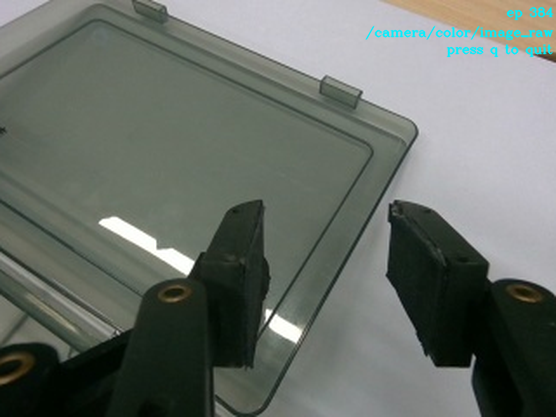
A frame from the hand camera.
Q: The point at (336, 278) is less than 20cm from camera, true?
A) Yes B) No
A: A)
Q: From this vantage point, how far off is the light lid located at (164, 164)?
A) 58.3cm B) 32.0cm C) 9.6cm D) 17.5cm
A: D)
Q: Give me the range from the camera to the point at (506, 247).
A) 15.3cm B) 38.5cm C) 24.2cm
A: A)
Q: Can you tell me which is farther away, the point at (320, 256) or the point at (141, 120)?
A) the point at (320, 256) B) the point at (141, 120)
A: B)
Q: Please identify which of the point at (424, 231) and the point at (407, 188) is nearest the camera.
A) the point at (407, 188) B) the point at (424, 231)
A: B)
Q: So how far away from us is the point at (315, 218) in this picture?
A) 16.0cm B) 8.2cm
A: A)
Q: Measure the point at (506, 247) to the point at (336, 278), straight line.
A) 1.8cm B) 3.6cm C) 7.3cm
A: C)
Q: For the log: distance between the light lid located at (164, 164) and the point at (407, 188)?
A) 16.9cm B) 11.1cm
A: B)
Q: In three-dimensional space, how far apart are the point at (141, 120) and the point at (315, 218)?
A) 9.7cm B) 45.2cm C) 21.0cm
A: A)
